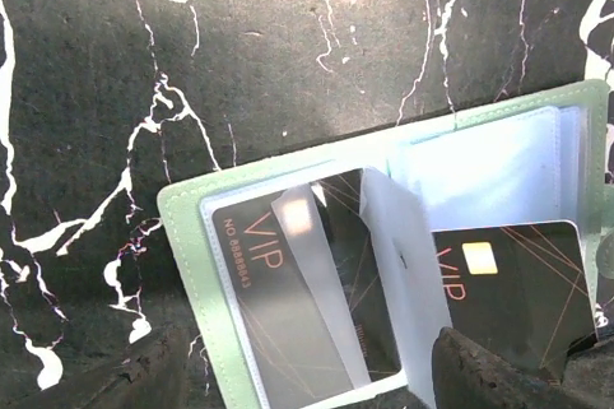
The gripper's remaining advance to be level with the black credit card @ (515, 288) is 0.6 inches.
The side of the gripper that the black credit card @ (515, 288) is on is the right.
